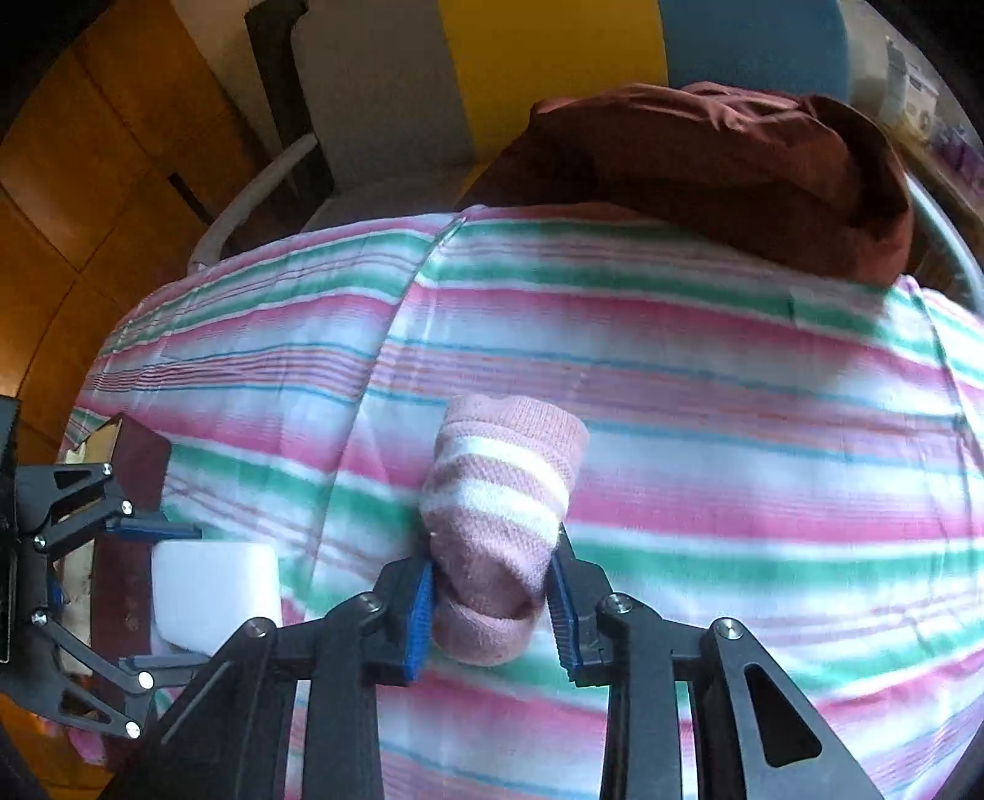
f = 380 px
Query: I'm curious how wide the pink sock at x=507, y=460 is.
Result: 1.4 inches or so.
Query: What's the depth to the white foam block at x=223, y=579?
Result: 5.4 inches from the camera.
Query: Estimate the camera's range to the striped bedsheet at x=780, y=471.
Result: Its depth is about 4.7 inches.
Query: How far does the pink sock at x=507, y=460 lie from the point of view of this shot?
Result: Estimated at 3.8 inches.
